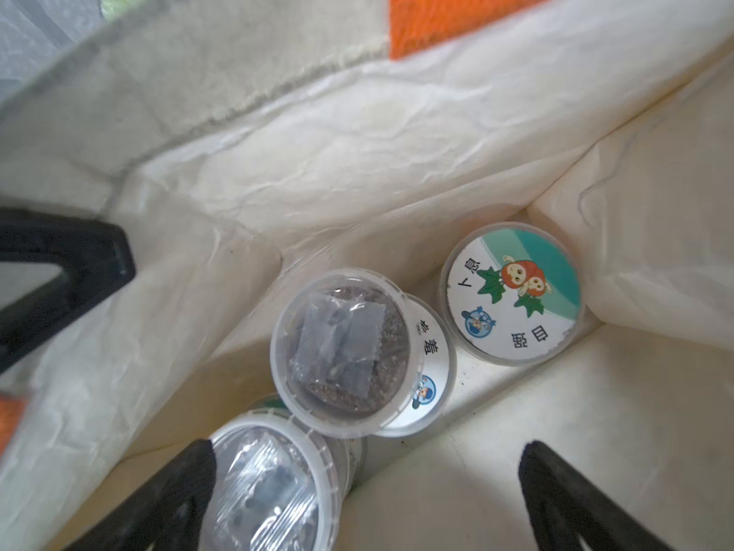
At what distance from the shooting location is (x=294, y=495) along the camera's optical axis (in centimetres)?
13.0

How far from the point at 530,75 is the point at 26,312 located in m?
0.14

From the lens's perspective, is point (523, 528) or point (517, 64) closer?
point (517, 64)

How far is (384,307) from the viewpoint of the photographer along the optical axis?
142 mm

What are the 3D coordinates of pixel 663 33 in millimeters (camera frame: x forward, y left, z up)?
(71, -67, 51)

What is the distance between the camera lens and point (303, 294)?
144 millimetres

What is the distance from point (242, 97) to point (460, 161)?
7.2cm

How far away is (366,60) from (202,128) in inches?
1.69

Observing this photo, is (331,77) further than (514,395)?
No

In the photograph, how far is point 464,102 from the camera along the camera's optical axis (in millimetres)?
83

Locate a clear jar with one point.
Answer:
(273, 486)

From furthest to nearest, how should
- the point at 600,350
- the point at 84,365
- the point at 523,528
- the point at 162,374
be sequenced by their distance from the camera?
the point at 600,350 → the point at 523,528 → the point at 162,374 → the point at 84,365

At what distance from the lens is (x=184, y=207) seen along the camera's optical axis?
10.0 cm

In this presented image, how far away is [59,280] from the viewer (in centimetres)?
7.9

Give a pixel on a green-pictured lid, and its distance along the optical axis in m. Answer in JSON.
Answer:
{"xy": [512, 299], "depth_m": 0.188}

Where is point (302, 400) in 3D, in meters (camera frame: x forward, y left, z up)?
(0.136, 0.029, -0.052)

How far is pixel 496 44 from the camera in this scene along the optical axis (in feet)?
0.23

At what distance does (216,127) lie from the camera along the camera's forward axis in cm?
7.8

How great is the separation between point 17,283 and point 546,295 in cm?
22.1
